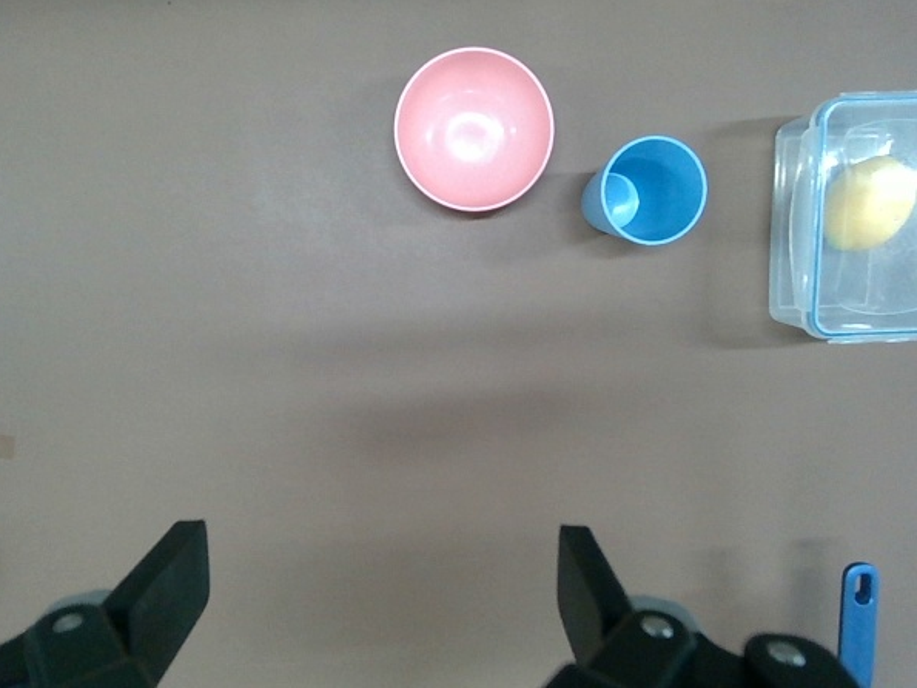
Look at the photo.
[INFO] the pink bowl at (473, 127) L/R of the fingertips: right
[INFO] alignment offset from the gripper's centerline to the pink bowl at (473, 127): right 5.6 cm, then up 18.9 cm
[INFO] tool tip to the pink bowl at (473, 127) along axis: 40.0 cm
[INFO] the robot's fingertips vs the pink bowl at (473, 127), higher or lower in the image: lower
